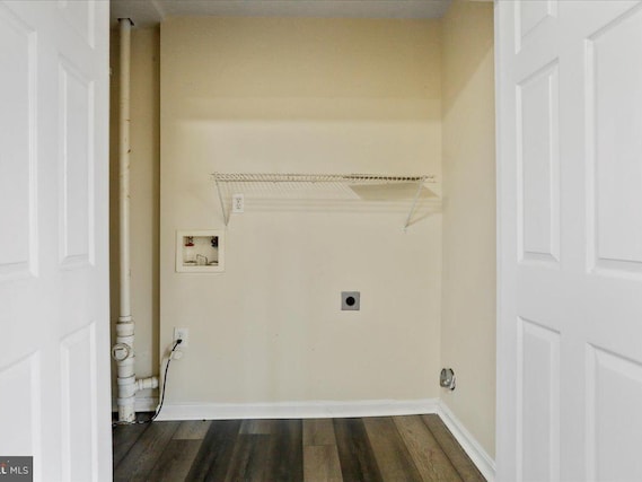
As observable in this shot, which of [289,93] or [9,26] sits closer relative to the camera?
[9,26]

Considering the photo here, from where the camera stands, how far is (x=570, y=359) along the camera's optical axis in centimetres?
105

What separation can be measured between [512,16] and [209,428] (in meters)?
2.45

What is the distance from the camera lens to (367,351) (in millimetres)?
2444

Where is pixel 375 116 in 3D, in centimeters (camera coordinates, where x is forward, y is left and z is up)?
(243, -34, 78)

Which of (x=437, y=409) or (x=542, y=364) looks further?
(x=437, y=409)

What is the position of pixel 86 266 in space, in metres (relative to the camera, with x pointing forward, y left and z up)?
(1.21, 0.74, -0.08)

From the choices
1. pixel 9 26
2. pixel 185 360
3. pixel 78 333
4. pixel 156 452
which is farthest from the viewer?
pixel 185 360

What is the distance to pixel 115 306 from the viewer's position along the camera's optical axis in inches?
94.4

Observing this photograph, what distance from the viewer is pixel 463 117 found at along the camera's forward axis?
212 centimetres

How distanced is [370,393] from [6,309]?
6.72 feet

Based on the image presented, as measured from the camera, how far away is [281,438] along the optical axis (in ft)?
7.00

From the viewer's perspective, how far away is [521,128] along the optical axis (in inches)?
49.3

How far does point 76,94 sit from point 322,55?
1.62m

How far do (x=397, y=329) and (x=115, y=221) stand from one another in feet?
6.16

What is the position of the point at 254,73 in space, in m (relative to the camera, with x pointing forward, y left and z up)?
(2.39, 0.41, 1.03)

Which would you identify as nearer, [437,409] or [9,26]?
[9,26]

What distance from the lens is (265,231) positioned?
2.40 metres

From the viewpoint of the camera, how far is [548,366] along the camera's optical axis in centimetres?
114

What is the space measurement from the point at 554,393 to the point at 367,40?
218 centimetres

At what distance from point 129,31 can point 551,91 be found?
7.72 ft

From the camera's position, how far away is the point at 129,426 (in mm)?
2260

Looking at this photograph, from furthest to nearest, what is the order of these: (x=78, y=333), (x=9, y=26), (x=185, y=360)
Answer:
(x=185, y=360) > (x=78, y=333) > (x=9, y=26)
